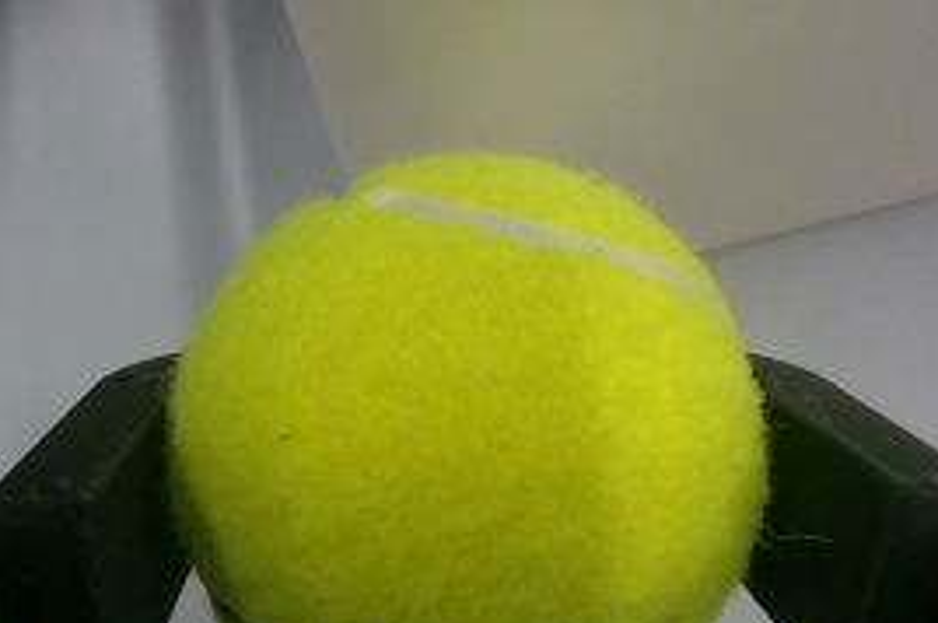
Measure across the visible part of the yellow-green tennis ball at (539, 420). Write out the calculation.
Real span ≈ 6.1 cm
Edge pixels: (206, 578), (734, 328)
Span in the image = √((734 − 206)² + (578 − 328)²) = 584 px
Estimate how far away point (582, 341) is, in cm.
7.0
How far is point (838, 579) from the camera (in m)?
0.078
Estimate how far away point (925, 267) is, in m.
0.198
